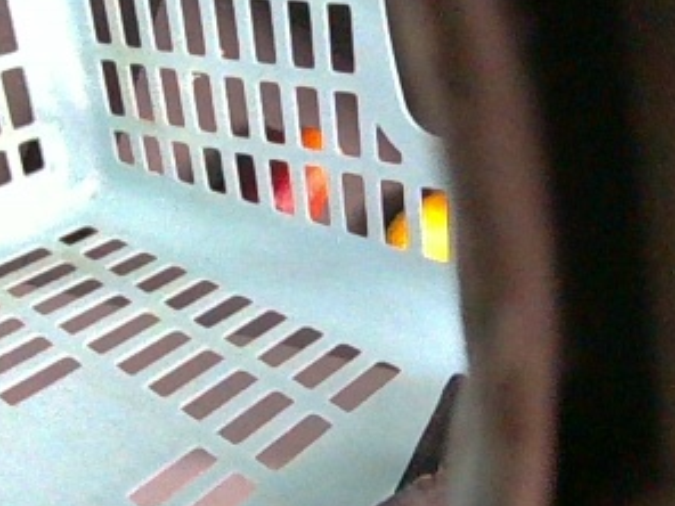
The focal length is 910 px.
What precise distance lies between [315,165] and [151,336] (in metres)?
0.07

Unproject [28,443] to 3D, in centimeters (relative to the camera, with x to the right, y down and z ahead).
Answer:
(-8.3, 5.1, 25.8)

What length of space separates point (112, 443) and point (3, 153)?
14.4cm

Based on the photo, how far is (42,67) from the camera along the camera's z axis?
34.4cm

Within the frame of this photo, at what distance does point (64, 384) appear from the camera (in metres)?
0.28

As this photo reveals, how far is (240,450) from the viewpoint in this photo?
0.25 m

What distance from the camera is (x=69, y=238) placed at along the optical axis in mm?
344

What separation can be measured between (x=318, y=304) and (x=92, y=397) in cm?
7.2

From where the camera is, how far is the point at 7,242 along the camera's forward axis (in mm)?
344

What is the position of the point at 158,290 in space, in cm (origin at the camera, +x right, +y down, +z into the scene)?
(-5.9, 1.2, 31.0)

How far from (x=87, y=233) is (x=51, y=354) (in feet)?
0.22

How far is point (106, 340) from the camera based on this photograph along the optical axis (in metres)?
0.29

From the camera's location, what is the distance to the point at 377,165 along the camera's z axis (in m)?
0.28

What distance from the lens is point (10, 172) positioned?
0.35 meters

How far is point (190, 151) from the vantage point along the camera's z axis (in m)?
0.33

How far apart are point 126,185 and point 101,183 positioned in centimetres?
1.2

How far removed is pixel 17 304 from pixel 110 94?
86 millimetres

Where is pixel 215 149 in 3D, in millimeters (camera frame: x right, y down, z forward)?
(-43, -37, 329)
